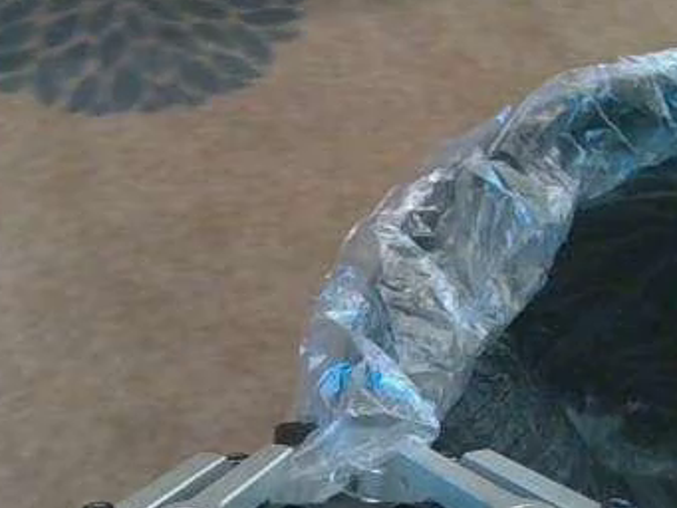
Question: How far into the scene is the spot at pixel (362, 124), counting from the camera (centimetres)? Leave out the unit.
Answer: 69.1

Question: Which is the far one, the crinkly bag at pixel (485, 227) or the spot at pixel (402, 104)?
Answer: spot at pixel (402, 104)

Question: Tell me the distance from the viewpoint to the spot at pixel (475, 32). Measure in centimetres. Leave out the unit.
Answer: 79.2

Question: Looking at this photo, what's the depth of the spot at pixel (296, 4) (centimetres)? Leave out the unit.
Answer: 77.1

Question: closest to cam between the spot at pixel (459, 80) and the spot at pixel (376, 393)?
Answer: spot at pixel (376, 393)

